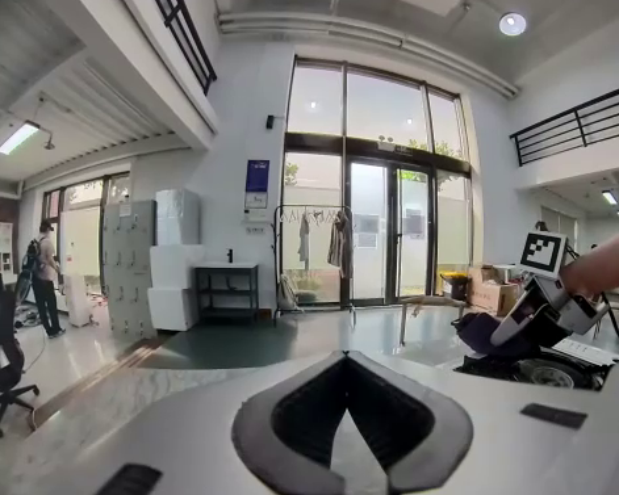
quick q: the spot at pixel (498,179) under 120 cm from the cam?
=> No.
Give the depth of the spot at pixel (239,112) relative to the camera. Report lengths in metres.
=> 2.572 m.
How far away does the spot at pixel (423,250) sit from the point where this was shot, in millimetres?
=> 2995 mm.
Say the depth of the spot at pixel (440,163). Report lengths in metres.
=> 2.919 m.
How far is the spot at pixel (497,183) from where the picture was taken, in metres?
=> 2.713 m.
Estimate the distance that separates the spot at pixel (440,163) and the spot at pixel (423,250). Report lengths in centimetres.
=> 162.6 cm.
